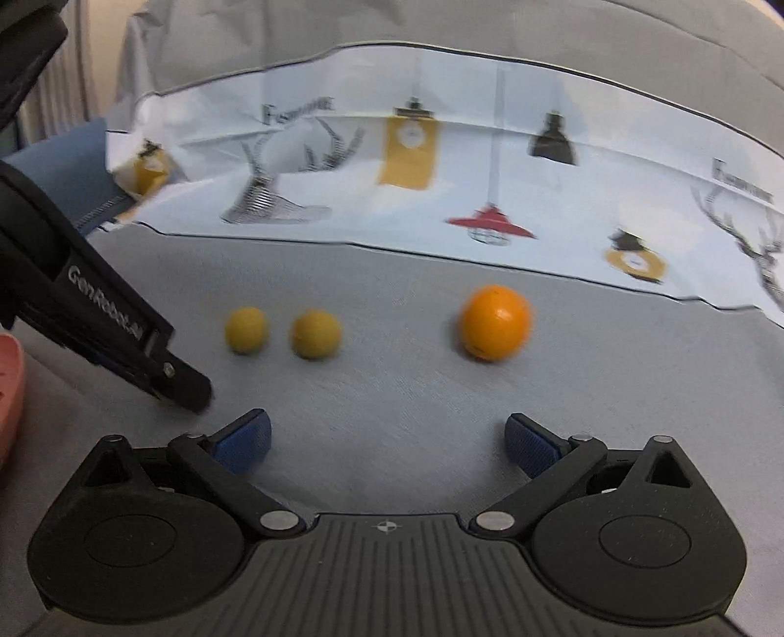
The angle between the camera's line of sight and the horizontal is 39°.
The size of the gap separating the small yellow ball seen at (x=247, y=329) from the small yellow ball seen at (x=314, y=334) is 0.020 m.
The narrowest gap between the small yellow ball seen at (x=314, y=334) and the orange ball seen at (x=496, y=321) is 0.063 m.
